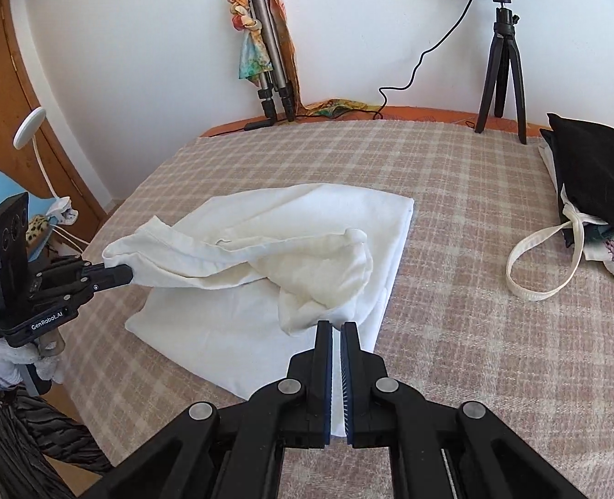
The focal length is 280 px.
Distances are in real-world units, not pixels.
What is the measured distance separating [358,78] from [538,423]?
0.56 meters

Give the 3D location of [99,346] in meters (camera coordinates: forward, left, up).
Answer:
(0.258, 0.252, -0.112)

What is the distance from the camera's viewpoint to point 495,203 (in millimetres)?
239

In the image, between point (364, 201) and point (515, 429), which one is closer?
point (515, 429)

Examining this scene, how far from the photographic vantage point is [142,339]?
0.24 metres

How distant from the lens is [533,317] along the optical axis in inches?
6.08

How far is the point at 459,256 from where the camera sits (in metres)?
0.21

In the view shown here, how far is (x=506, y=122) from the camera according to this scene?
0.36 m

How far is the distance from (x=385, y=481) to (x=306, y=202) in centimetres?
23.9

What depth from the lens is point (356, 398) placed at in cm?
7.4

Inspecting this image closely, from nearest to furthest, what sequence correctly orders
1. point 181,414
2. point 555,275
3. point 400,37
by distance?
point 181,414 → point 555,275 → point 400,37

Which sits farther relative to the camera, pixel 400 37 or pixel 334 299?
pixel 400 37

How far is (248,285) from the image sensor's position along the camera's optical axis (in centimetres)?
23.9

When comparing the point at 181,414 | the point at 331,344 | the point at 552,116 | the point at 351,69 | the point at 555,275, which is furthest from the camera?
the point at 351,69

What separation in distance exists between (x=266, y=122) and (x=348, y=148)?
246 mm

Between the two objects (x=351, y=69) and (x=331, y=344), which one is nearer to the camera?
(x=331, y=344)

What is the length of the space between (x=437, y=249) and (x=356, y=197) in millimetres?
93

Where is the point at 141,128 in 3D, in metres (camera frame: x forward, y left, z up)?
(0.853, 0.626, 0.450)

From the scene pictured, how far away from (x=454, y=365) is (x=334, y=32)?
53.5 centimetres

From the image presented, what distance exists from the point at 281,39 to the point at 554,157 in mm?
475

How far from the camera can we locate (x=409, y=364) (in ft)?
0.55

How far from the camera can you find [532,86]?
301mm

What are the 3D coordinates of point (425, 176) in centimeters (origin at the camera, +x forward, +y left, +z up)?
(29.3, -13.2, 8.4)
